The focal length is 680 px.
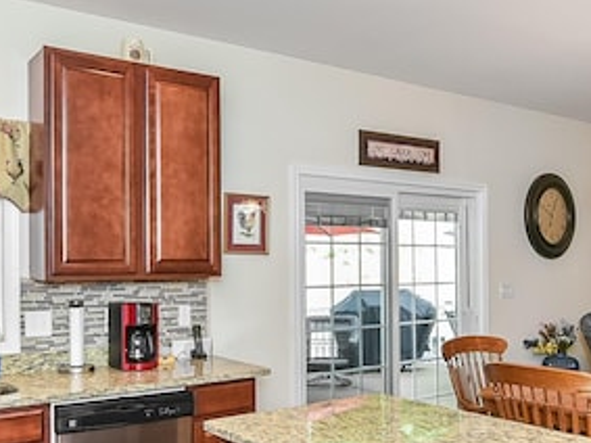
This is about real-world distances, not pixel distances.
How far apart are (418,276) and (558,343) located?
1.55 meters

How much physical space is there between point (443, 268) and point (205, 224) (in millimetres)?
2375

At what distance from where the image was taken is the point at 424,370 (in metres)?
5.03

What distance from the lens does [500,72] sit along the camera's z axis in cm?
461

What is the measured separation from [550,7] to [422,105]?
1671mm

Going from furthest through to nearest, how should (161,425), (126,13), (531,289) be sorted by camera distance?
(531,289), (126,13), (161,425)

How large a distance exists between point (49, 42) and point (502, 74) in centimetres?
292

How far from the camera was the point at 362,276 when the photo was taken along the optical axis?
4678 millimetres

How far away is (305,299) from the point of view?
170 inches

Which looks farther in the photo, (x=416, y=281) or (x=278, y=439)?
(x=416, y=281)

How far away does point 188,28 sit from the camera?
12.4ft

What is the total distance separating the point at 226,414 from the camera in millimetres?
3228

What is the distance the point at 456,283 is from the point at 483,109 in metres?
1.41

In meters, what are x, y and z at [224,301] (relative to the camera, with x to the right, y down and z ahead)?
(-0.41, 0.47, 3.93)

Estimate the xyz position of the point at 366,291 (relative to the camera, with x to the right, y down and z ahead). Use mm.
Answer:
(501, 494, 4697)

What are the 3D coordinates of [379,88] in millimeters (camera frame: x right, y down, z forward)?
(592, -925, 4769)

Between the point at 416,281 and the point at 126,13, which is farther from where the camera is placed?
the point at 416,281

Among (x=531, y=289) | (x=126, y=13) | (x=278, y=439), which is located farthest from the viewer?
(x=531, y=289)

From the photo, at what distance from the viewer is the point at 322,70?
4.48 metres

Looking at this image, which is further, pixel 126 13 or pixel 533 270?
pixel 533 270

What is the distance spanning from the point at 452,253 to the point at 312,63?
6.34 feet

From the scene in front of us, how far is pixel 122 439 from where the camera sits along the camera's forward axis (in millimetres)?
2909

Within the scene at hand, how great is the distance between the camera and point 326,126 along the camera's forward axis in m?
4.47
